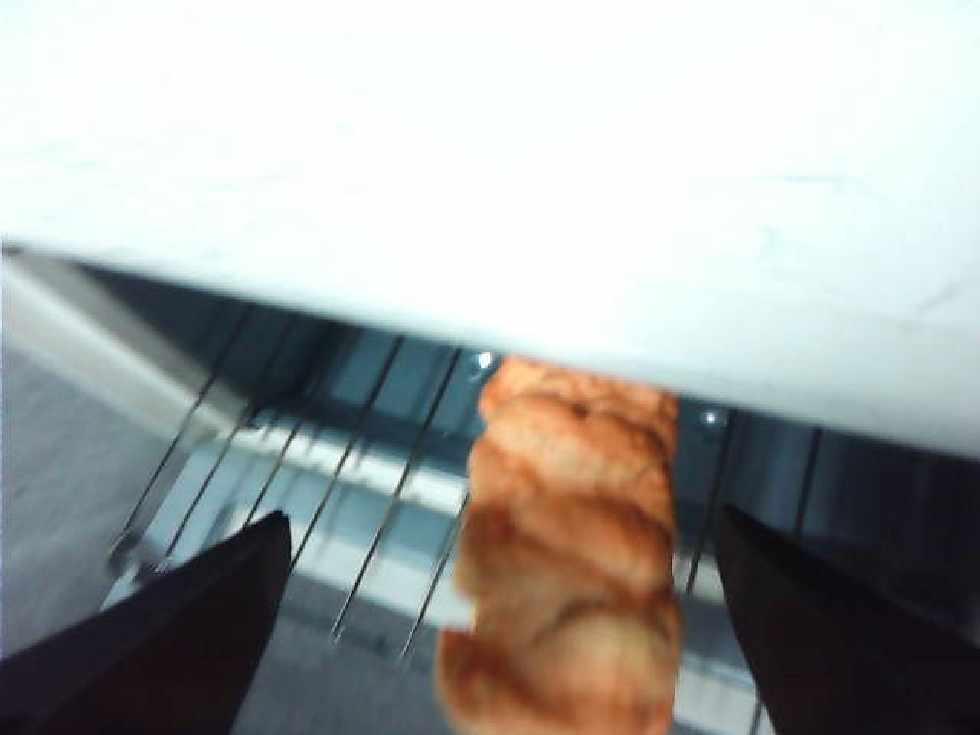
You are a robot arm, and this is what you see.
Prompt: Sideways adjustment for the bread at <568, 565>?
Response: 1.3 centimetres to the right

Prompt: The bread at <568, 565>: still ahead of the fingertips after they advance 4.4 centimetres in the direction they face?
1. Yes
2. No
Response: 2

